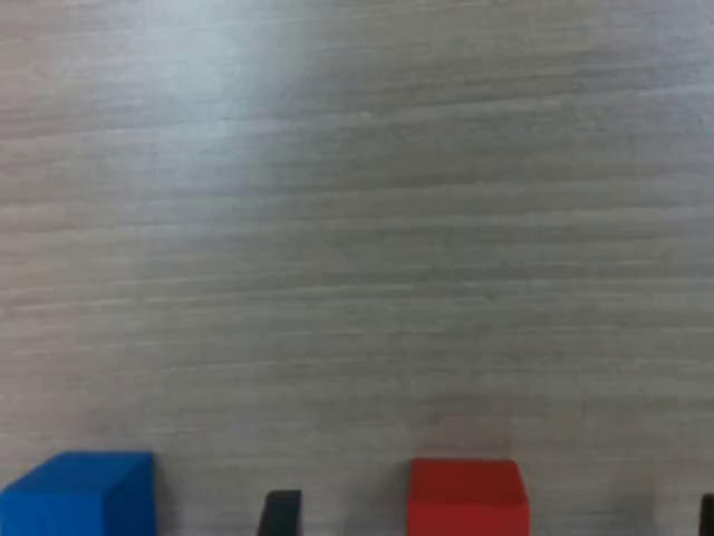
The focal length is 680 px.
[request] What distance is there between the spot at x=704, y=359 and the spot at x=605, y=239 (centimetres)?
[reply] about 4 cm
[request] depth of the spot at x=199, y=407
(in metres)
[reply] about 0.17 m
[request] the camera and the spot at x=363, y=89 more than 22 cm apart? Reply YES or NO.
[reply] NO
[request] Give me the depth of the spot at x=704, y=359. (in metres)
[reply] about 0.16 m
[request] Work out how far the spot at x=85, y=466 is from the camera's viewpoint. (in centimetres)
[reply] about 17 cm
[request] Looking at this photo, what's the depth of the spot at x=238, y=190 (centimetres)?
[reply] about 17 cm
